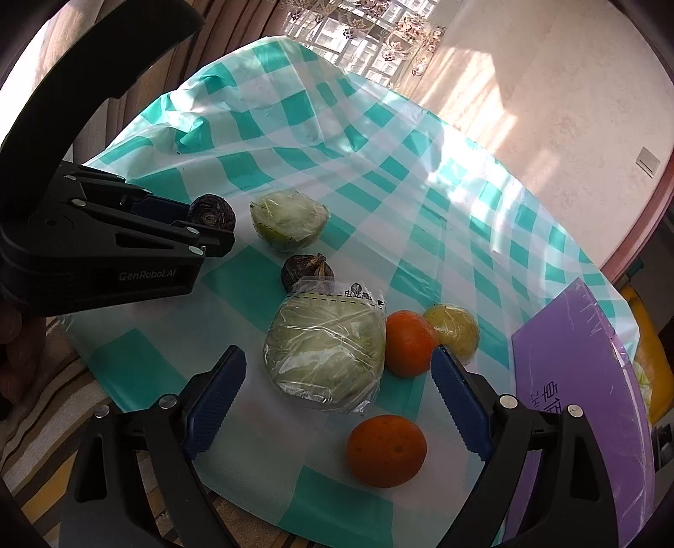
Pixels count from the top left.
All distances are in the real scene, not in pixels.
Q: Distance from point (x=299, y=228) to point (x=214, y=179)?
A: 12.3 centimeters
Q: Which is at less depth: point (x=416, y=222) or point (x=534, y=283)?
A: Point (x=416, y=222)
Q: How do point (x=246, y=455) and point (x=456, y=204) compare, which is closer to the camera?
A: Point (x=246, y=455)
